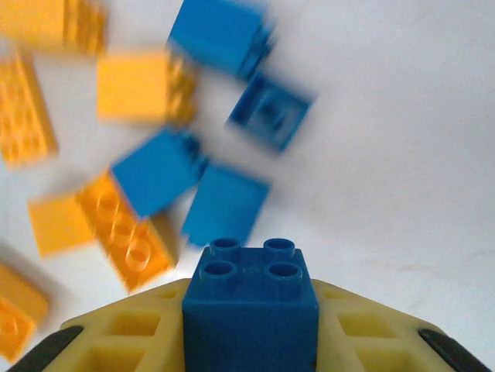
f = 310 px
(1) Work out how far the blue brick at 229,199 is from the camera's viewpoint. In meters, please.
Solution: 0.145 meters.
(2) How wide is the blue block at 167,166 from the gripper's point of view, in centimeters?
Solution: 3.1 centimeters.
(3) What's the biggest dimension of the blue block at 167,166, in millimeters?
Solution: 46 millimeters.
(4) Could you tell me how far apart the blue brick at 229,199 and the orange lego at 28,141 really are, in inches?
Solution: 5.4 inches.
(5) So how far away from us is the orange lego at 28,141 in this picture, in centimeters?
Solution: 18.5 centimeters.
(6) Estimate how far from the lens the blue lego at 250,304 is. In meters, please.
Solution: 0.070 meters.
